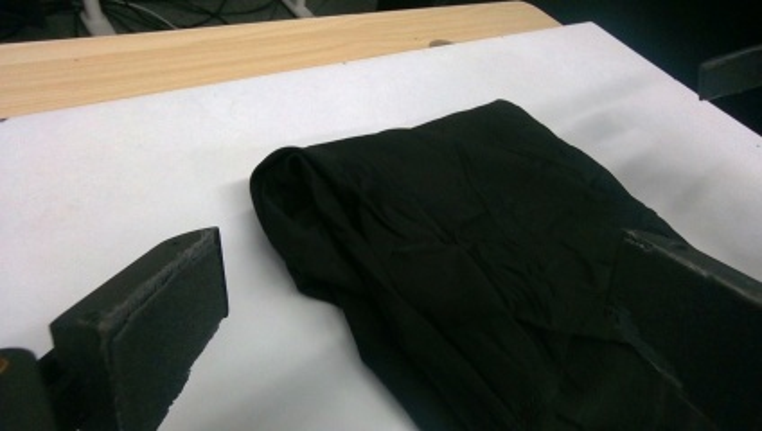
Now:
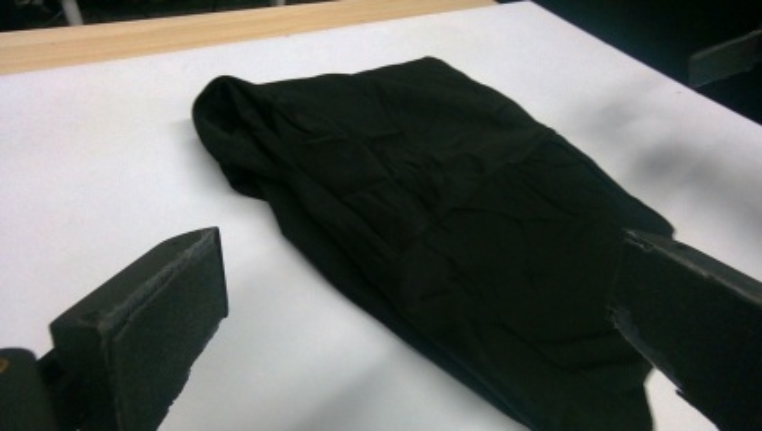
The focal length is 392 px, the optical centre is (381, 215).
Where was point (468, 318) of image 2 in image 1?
out of view
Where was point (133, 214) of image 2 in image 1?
hidden
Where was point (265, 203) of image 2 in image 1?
[337, 309]
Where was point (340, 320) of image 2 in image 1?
out of view
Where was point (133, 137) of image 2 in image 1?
[177, 210]
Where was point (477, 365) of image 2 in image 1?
out of view
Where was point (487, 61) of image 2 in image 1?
[560, 103]
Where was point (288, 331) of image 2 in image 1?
out of view
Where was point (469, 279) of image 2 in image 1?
out of view
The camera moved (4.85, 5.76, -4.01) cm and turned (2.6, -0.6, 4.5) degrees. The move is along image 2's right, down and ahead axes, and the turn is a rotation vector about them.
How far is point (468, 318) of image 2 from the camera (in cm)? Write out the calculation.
Match in image 1: out of view, so can't triangulate
Depth by eye ≈ 16.4 cm
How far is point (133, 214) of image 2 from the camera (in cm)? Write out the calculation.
Match in image 1: hidden, so can't triangulate
Depth by eye ≈ 18.7 cm
